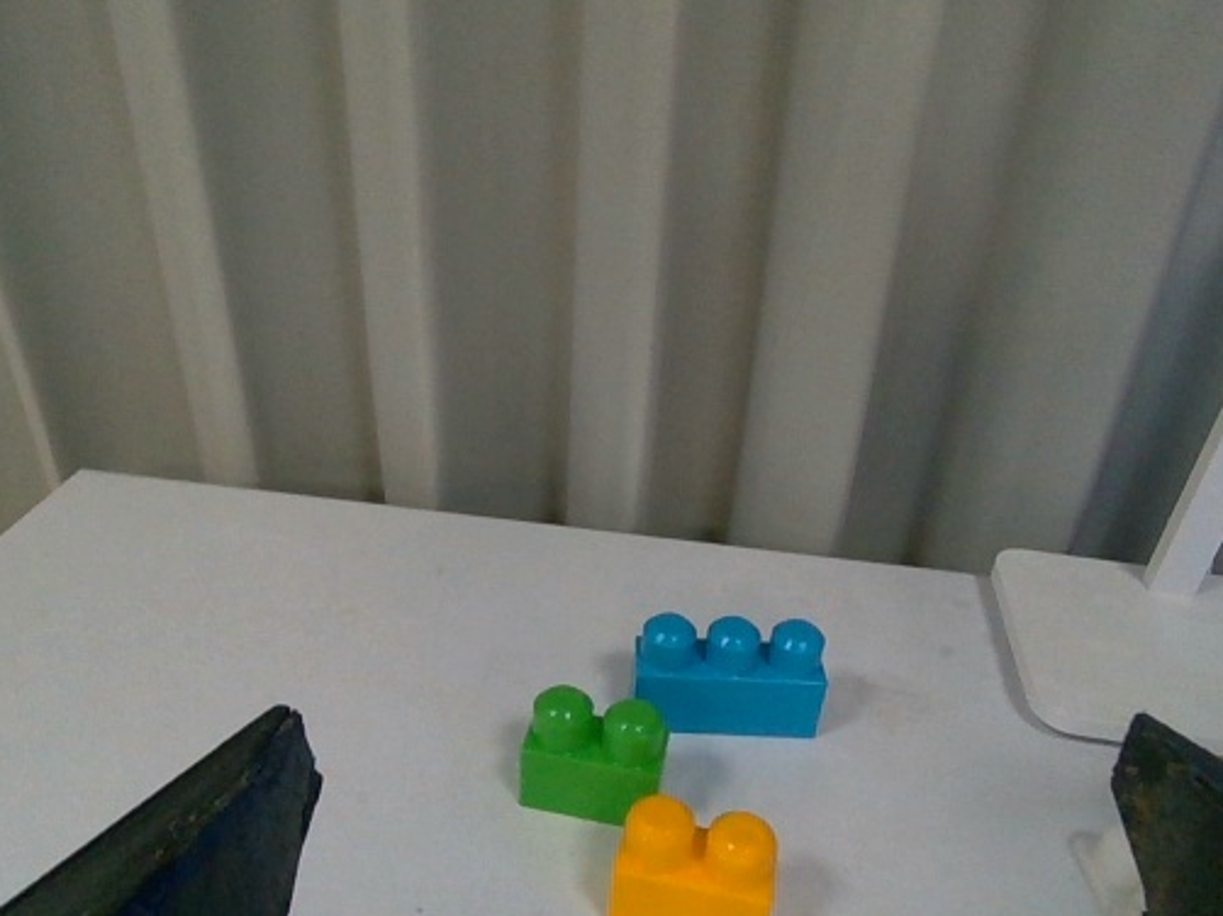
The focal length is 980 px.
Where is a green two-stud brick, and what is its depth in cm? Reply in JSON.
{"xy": [590, 766], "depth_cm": 43.5}
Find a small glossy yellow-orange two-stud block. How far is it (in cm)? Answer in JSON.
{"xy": [697, 887], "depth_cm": 38.3}
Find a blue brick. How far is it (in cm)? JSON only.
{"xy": [719, 683], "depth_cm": 48.9}
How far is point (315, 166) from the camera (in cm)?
62.8
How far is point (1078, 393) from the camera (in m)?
0.612
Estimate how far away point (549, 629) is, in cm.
58.4
